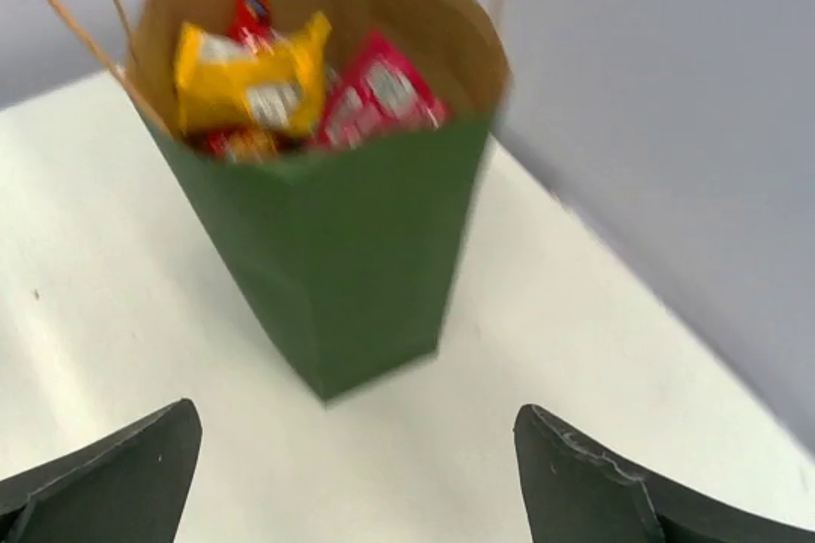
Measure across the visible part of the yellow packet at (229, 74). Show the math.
Physical span ≈ 8.7 cm
Opposite edges: (176, 74), (324, 74)
Span in pixels = 324 − 176 = 148 px
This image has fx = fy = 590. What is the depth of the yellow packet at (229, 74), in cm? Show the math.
Distance = focal length × physical span ÷ span in pixels = 590 × 8.7 ÷ 148 = 34.7 cm
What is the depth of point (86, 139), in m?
0.634
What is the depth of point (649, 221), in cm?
55.7
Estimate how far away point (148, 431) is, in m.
0.120
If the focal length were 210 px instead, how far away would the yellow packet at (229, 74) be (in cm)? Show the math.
Distance = focal length × physical span ÷ span in pixels = 210 × 8.7 ÷ 148 = 12.3 cm
